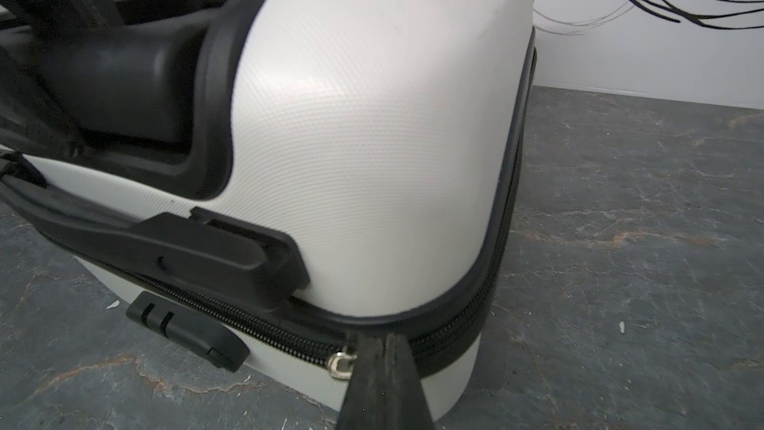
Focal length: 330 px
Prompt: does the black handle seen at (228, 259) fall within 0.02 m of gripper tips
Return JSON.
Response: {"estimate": false}

